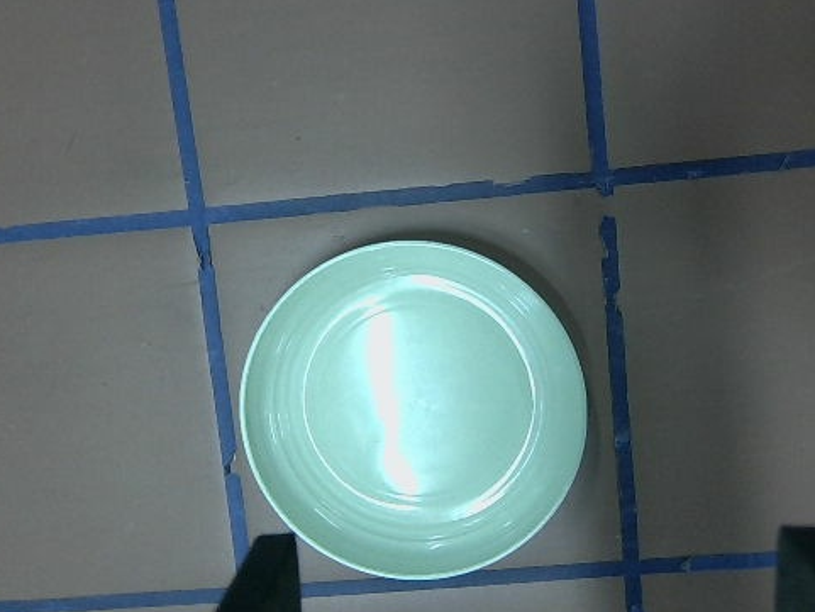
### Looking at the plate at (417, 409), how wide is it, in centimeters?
20.8 cm, roughly.

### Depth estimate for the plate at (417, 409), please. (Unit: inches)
18.9 in, roughly.

